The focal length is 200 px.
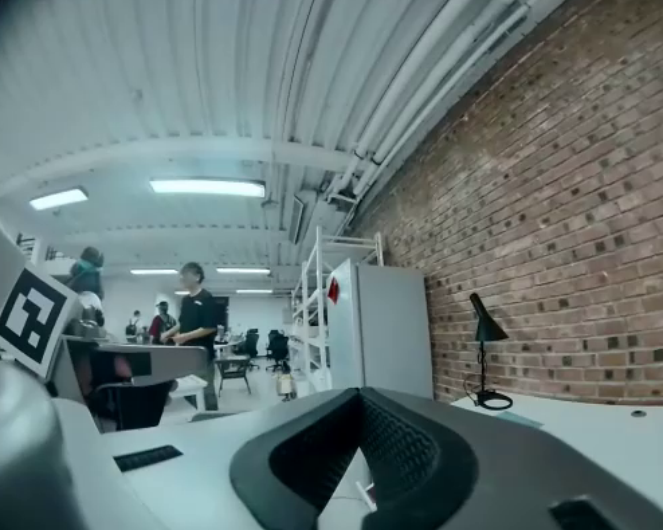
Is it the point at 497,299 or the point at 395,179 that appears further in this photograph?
the point at 395,179

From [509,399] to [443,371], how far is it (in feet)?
1.706

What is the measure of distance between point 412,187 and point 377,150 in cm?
40.8

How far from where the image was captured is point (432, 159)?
4.237 feet

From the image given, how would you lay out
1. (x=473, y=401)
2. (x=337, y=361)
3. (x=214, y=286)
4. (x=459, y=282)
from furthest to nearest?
(x=214, y=286) > (x=337, y=361) > (x=459, y=282) > (x=473, y=401)

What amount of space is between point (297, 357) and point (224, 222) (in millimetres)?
2436

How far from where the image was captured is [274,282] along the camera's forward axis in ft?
16.652

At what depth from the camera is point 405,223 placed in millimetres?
1593

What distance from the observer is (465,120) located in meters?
0.990

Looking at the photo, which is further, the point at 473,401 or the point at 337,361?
the point at 337,361

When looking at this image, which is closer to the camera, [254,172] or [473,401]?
[473,401]

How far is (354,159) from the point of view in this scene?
1611 millimetres

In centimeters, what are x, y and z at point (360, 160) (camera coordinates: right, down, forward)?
(21.9, -88.0, 160.8)

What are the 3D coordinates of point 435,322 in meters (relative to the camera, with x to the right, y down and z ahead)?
(0.677, 0.374, 1.179)

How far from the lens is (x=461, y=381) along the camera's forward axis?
90.2 cm

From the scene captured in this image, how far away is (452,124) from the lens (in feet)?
3.586

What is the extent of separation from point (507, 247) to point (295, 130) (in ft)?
6.395

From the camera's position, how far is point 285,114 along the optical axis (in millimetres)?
1557

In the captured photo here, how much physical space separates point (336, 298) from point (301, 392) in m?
1.718

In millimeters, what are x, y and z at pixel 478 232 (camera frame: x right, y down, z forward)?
(780, -193, 919)

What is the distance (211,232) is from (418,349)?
3668mm

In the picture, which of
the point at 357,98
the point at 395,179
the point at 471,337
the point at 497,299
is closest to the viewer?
the point at 497,299

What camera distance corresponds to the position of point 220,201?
8.918ft
